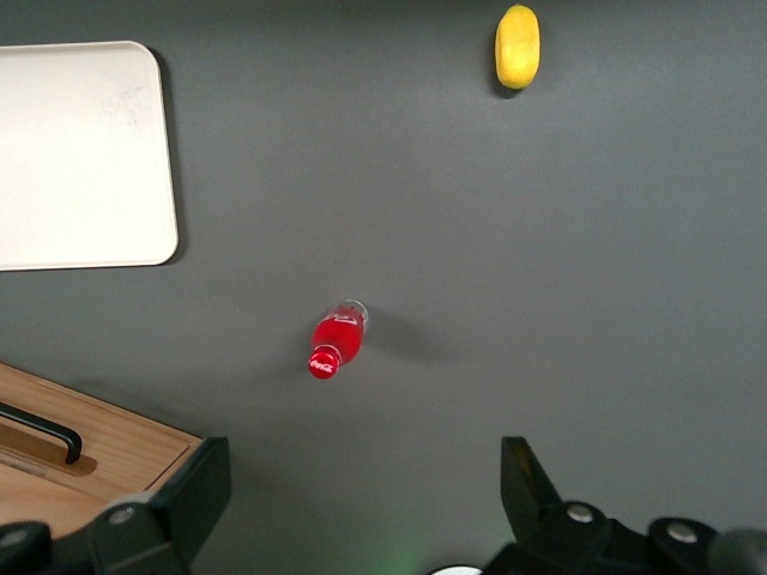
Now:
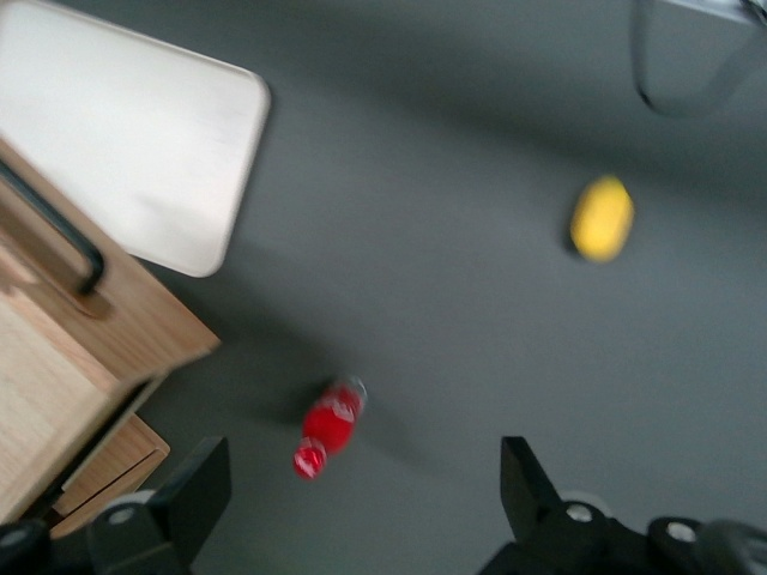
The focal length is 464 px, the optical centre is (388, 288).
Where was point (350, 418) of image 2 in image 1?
[354, 323]
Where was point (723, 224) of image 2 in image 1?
[633, 9]
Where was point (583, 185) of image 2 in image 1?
[488, 24]
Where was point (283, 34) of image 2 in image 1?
out of view
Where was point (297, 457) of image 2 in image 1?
[312, 362]
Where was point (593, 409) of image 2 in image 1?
[582, 237]
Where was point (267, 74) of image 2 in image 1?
[145, 39]
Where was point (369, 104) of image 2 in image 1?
[258, 29]
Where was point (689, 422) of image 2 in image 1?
[674, 213]
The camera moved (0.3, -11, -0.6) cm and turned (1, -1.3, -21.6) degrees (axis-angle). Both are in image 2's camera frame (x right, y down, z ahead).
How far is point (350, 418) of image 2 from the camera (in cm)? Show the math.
In image 1: (354, 323)
Lens distortion: small
Corrected for the turn = (354, 323) rotated by (-1, 1.3, 21.6) degrees = (352, 318)
Shift in y = 318 - 418 = -100 px
Pixels from centre = 318 - 288 = 30 px
Depth = (focal length · move down - pixels from centre · move ahead) / shift = (464 · (-11) - 30 · (-0.6)) / (-100) = (-5104 - (-18)) / (-100) = -5086 / (-100) = 50.9 cm
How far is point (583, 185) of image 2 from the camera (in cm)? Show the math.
In image 1: (488, 24)
Lens distortion: small
Corrected for the turn = (488, 24) rotated by (-1, 1.3, 21.6) degrees = (587, 90)
Shift in y = 90 - 185 = -95 px
Pixels from centre = 90 - 288 = -198 px
Depth = (focal length · move down - pixels from centre · move ahead) / shift = (464 · (-11) - (-198) · (-0.6)) / (-95) = (-5104 - 118.8) / (-95) = -5222.8 / (-95) = 55.0 cm
